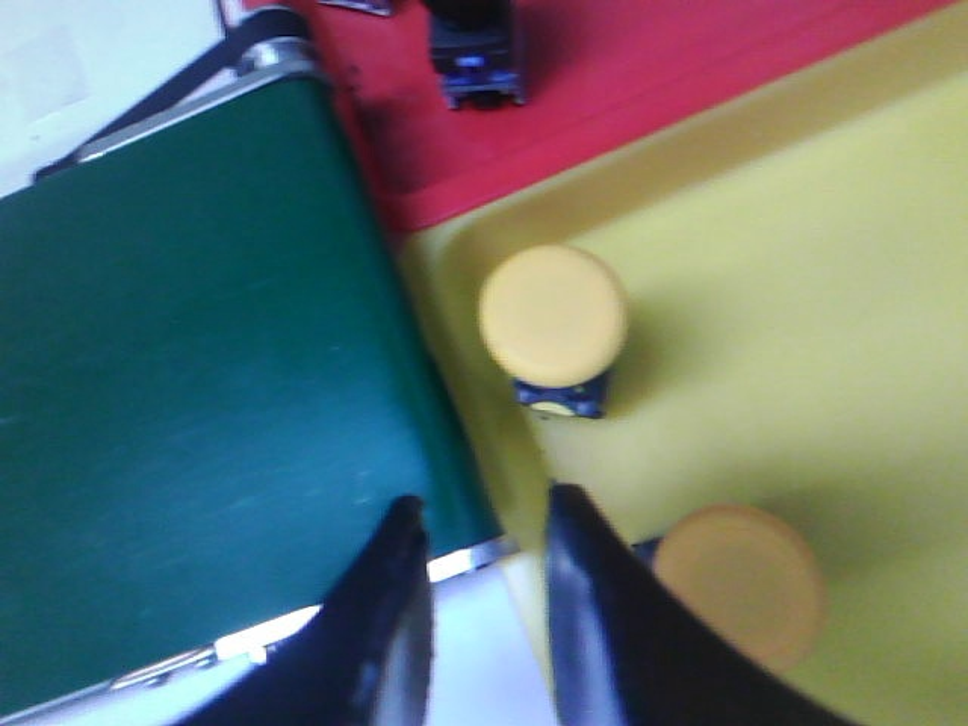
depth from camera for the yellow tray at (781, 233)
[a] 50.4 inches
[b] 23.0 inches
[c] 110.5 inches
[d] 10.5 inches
[d] 10.5 inches
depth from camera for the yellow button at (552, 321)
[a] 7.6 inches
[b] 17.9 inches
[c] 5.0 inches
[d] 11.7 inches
[a] 7.6 inches
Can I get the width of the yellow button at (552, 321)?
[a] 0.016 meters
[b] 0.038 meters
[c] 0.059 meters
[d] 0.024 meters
[b] 0.038 meters
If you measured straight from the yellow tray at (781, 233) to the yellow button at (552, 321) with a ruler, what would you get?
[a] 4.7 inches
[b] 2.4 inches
[a] 4.7 inches
